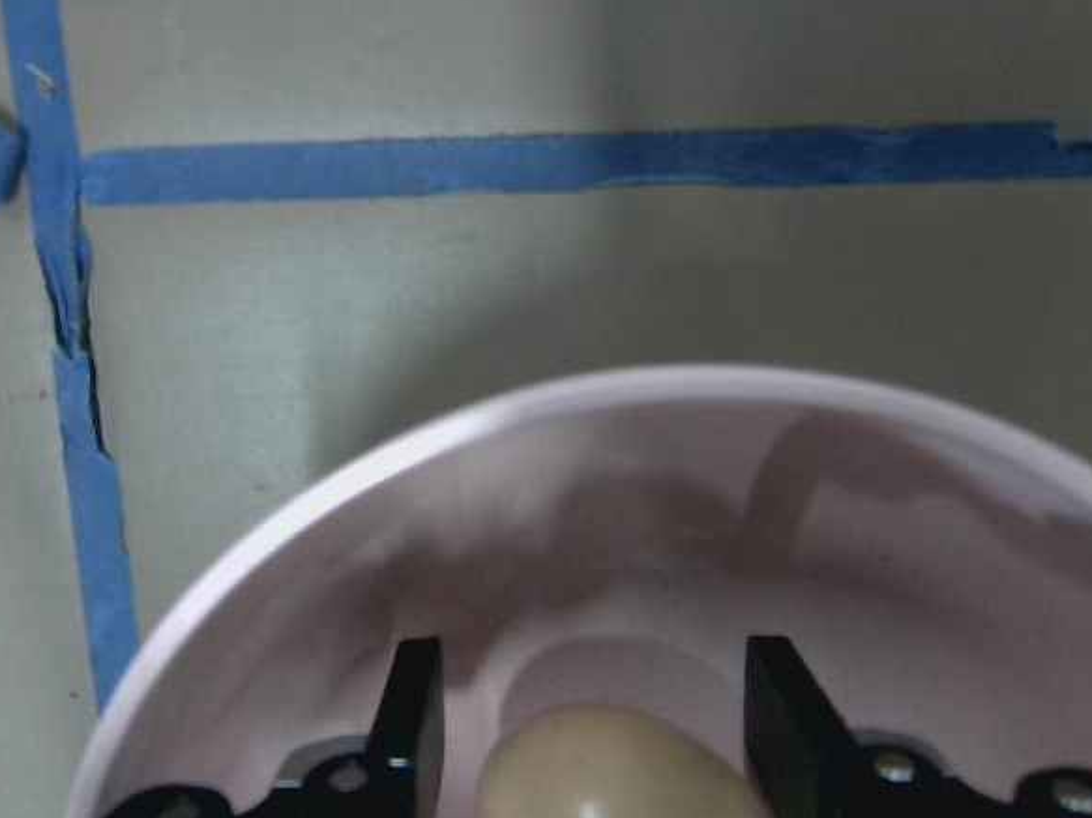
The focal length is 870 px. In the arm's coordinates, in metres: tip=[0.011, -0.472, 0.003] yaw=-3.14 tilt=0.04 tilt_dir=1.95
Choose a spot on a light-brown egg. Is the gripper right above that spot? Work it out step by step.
Light-brown egg: pixel (613, 777)
Spot straight below the gripper: (591, 688)
Error right in the picture ≈ 0.003 m
Error up in the picture ≈ -0.008 m
Picture right, in the arm's axes = (cos(yaw), sin(yaw)) = (cos(-3.14), sin(-3.14)) = (-1.000, -0.002)
Picture up, in the arm's axes = (-sin(yaw), cos(yaw)) = (0.002, -1.000)
Move = error right × picture right + error up × picture up = 0.003 × (-1.000, -0.002) + (-0.008) × (0.002, -1.000) = (-0.003, 0.008) m
New position = tip + move = (0.011, -0.472) + (-0.003, 0.008) = (0.008, -0.464) m
Length of the move = √((-0.003)² + 0.008²) = 0.009 m
Lined up (within 0.02 m)? 0.009 < 0.02, so yes
